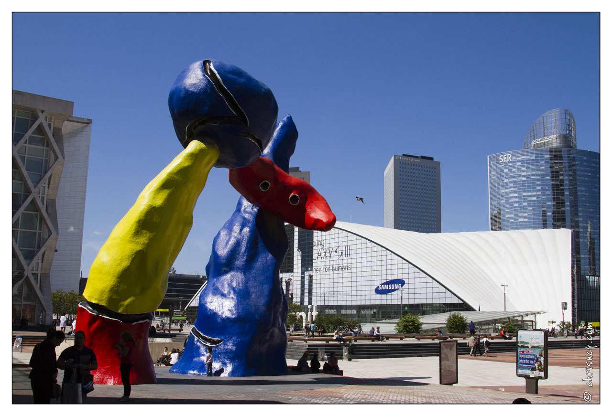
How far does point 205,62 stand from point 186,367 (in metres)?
7.98

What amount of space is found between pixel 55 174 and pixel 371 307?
5075 centimetres

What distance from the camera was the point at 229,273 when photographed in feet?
49.1

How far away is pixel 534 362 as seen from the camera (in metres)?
11.5

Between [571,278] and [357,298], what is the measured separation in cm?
2848

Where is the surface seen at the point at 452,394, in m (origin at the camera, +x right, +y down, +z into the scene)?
(2.93, 3.75, 10.38)

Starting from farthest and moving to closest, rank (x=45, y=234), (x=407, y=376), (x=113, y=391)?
(x=45, y=234), (x=407, y=376), (x=113, y=391)

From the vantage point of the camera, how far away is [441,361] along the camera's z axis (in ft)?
44.8

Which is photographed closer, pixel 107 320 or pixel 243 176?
pixel 107 320

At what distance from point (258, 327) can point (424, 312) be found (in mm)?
55886

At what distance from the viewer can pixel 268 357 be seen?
1434 cm

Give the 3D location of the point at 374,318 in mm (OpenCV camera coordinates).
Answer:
(9733, 15667, 73312)

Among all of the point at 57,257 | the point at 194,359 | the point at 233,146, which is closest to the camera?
the point at 233,146

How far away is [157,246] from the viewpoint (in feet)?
33.1

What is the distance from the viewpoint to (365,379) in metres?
14.8

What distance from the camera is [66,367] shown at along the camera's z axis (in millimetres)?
6691

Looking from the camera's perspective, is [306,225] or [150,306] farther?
[306,225]

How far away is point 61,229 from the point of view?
54.3 m

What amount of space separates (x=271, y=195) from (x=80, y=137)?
36.9 m

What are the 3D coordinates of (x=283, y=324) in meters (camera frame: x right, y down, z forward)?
(-0.67, 3.43, 15.19)

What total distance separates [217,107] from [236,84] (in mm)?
661

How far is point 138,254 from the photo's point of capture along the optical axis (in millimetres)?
9836

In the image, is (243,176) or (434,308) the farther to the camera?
(434,308)
